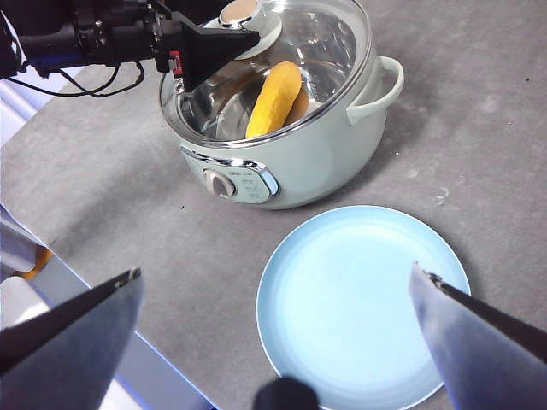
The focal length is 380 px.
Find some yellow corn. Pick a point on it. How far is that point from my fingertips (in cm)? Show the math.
Where the fingertips would meet: at (280, 278), depth ≈ 13.4 cm
Yellow corn: at (279, 90), depth ≈ 46.2 cm
Forward = object depth − fingertip depth = 46.2 − 13.4 = 32.8 cm
Right of the fingertips ≈ -0.1 cm
Down from the fingertips ≈ -16.2 cm
Distance = √(forward² + right² + down²) = √(32.8² + (-0.1)² + (-16.2)²) = 36.6 cm
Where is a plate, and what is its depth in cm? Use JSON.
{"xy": [338, 328], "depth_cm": 37.4}
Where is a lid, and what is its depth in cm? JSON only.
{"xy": [326, 33], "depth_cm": 45.8}
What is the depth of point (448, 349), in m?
0.110
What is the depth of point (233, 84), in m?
0.507
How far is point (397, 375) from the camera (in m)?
0.337
